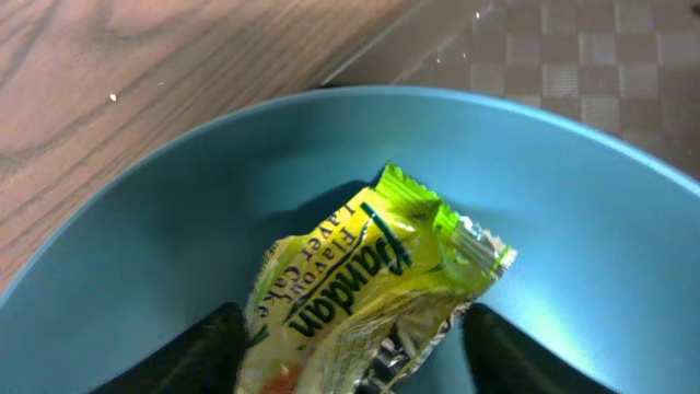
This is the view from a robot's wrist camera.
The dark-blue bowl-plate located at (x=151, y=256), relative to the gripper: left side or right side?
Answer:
Looks like left.
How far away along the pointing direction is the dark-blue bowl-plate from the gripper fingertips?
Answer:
1.5 centimetres in the pointing direction.
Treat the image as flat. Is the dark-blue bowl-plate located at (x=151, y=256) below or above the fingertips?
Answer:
The dark-blue bowl-plate located at (x=151, y=256) appears above the fingertips in the image.
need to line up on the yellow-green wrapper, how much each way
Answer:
Translate 0.5 centimetres to the right and 1.3 centimetres up.
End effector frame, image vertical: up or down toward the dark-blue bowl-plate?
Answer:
Needs to go up.
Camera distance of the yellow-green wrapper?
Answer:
Close to 9.0 centimetres.
